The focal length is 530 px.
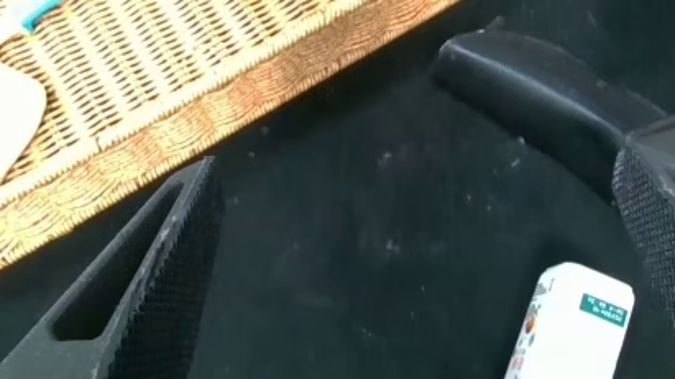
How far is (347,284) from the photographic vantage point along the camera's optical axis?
0.311 m

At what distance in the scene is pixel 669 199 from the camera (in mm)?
93

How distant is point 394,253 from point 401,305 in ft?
0.101

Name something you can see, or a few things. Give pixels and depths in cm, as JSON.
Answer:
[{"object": "small white carton", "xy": [569, 348], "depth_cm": 25.6}]

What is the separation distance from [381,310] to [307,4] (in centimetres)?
20.3

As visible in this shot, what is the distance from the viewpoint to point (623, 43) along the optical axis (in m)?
0.341

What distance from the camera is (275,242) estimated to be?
12.60 inches

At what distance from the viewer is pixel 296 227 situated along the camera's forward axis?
322 mm

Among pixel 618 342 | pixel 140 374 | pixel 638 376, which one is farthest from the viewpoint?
pixel 638 376

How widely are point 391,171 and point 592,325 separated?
141mm

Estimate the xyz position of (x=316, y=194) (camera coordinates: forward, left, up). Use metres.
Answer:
(0.326, 0.012, -0.003)

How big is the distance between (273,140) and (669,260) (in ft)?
0.873

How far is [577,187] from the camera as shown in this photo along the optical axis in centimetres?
31.7

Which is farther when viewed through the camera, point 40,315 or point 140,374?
point 40,315

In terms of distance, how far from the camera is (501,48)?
0.313 meters

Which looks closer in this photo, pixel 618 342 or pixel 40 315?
pixel 618 342

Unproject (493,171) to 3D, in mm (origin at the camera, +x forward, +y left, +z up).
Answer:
(323, -97, 11)

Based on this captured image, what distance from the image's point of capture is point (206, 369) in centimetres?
30.4
